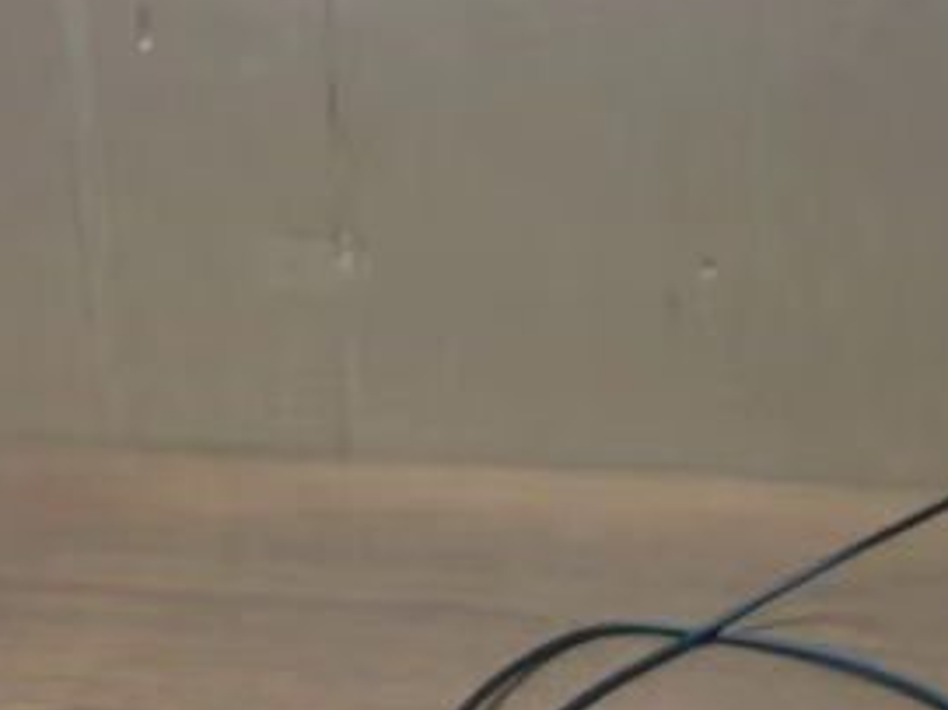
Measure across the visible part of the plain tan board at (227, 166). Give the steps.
True span ≈ 13.3 cm
Opposite edges: (89, 179), (330, 157)
Span in the image = √((330 - 89)² + (179 - 157)²) = 242 px
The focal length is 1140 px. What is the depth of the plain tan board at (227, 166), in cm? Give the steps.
Depth = focal length · true span / span in the image = 1140 · 13.3 / 242 = 62.7 cm
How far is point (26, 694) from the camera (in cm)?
44.7
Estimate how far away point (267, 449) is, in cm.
65.6
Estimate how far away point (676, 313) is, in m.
0.59
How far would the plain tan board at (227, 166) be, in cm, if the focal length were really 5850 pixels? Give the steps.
Depth = focal length · true span / span in the image = 5850 · 13.3 / 242 = 321.5 cm
